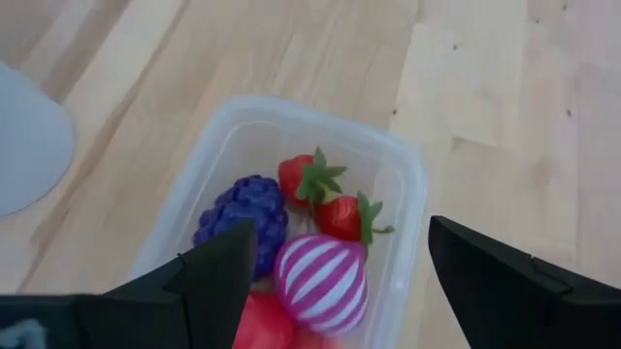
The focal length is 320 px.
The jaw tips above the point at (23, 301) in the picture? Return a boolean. true
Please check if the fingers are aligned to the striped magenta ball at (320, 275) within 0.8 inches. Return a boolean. false
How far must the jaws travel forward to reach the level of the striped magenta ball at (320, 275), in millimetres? 26
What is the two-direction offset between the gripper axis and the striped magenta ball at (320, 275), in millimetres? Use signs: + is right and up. (-6, -40)
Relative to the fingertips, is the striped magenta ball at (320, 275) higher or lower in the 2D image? lower
